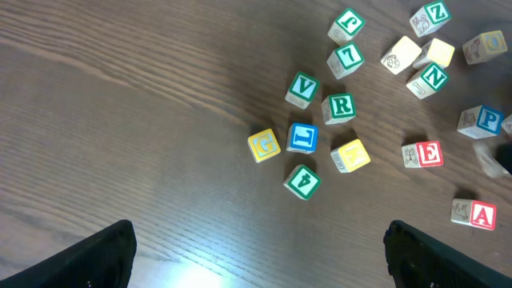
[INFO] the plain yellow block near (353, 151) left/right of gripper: Right
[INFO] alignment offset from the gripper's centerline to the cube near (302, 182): 5cm to the right, 10cm down
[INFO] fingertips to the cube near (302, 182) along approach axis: 18cm
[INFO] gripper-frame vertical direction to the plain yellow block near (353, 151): Down
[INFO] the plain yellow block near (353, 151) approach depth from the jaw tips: 20cm
